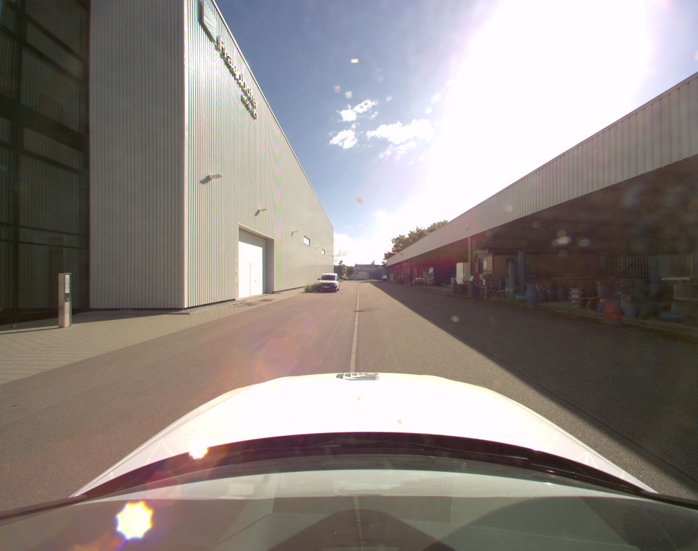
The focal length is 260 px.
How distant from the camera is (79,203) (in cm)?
1035

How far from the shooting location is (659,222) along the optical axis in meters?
16.3

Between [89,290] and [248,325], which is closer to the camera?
[248,325]

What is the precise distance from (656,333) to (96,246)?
1796cm

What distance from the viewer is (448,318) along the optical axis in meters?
8.79

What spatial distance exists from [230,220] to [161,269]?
4.71 metres

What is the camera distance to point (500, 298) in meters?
13.3

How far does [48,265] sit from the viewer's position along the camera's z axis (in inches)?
413

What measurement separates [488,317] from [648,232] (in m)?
17.7

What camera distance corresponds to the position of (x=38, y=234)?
10521mm

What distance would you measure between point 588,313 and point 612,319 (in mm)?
1401

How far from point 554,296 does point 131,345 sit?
1616 cm

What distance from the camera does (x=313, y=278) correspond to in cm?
3912

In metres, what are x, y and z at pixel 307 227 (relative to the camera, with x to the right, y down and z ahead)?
(-6.24, -6.11, 34.83)

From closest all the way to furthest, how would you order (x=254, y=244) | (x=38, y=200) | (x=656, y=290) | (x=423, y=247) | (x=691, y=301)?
1. (x=691, y=301)
2. (x=656, y=290)
3. (x=38, y=200)
4. (x=254, y=244)
5. (x=423, y=247)

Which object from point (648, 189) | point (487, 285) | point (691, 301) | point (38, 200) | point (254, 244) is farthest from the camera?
point (254, 244)

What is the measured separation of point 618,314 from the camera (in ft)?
26.8

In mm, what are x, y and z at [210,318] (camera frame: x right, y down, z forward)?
(-4964, 1515, 9046)

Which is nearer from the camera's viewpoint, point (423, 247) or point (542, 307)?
point (542, 307)

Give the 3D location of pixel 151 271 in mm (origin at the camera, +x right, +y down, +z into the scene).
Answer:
(-8059, -106, 10378)

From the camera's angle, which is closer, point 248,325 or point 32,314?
point 248,325

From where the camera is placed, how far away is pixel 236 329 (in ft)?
24.1

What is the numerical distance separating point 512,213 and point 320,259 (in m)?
37.0
